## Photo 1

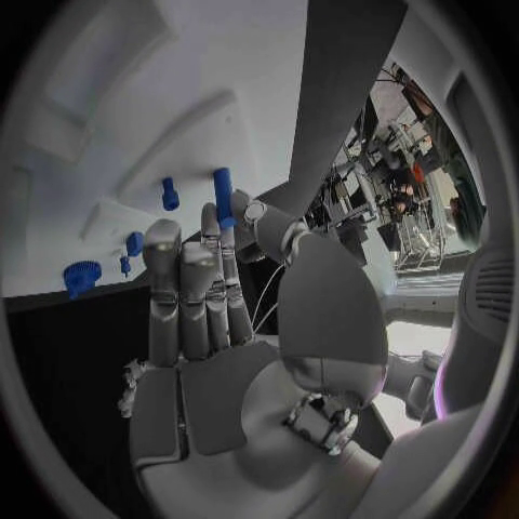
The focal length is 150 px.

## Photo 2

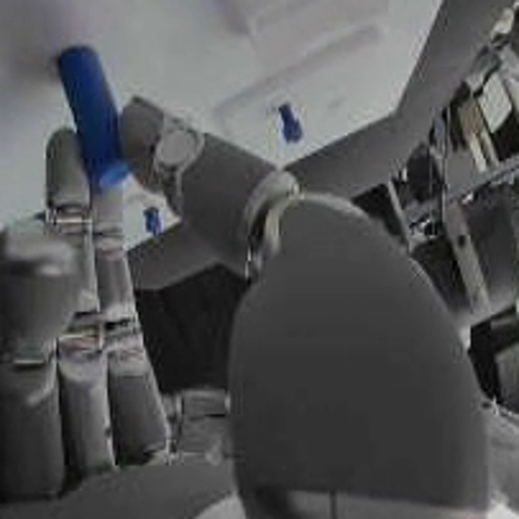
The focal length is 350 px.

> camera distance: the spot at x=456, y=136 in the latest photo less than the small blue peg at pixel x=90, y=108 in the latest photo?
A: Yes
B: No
B
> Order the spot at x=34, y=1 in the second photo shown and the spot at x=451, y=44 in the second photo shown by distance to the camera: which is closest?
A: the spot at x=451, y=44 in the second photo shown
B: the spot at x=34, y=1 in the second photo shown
B
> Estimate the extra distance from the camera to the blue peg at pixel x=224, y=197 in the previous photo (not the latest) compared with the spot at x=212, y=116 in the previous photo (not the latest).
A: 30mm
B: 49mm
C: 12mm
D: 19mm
B
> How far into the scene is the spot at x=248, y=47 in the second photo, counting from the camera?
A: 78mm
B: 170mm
B
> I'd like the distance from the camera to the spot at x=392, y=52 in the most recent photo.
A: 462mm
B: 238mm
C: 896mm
B
